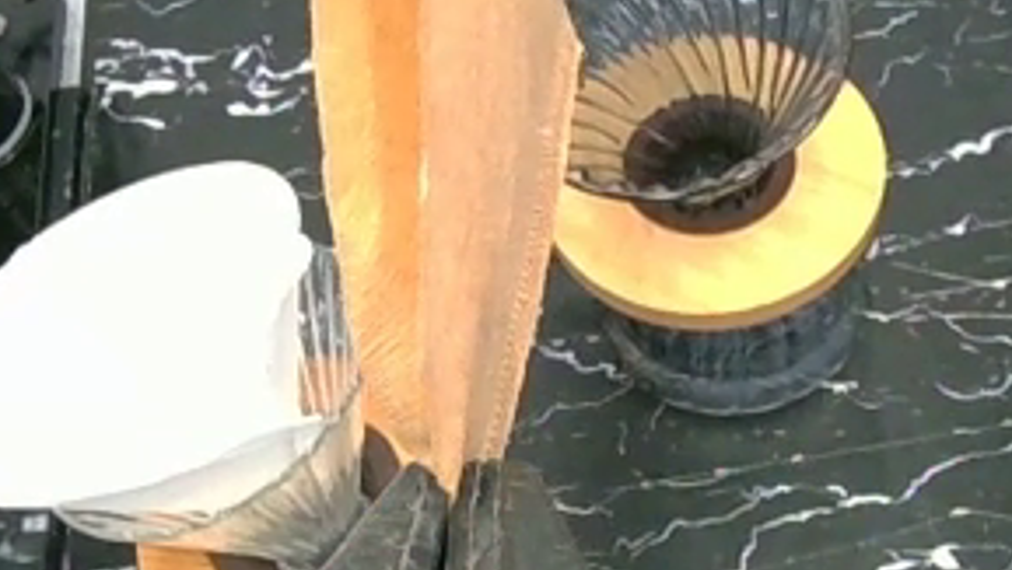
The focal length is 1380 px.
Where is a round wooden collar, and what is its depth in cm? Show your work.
Location: (726, 281)
Opposite edges: (585, 286), (884, 174)
Size in pixels = √((884 − 585)² + (286 − 174)²) = 319 px
Real size ≈ 10.8 cm
Depth = focal length × real size ÷ size in pixels = 1380 × 10.8 ÷ 319 = 46.7 cm
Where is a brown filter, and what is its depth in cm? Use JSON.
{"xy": [439, 316], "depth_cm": 14.2}
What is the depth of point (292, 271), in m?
0.316
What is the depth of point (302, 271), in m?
0.314
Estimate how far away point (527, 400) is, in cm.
56.5
